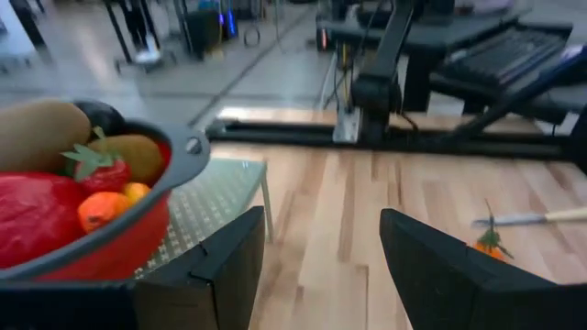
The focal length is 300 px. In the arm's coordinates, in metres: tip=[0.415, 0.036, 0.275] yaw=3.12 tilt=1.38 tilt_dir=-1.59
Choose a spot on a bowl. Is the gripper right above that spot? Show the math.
Bowl: pixel (138, 215)
Going straight down, the gripper lands: below the picture
Error right in the picture ≈ -0.116 m
Error up in the picture ≈ 0.067 m
Picture right, in the arm's axes = (cos(yaw), sin(yaw)) = (cos(3.12), sin(3.12)) = (-1.000, 0.022)
Picture up, in the arm's axes = (-sin(yaw), cos(yaw)) = (-0.022, -1.000)
Move = error right × picture right + error up × picture up = -0.116 × (-1.000, 0.022) + 0.067 × (-0.022, -1.000) = (0.115, -0.070) m
New position = tip + move = (0.415, 0.036) + (0.115, -0.070) = (0.530, -0.034) m
Distance to move = √(0.115² + (-0.070)²) = 0.135 m
Lined up (within 0.02 m)? 0.135 ≥ 0.02, so no
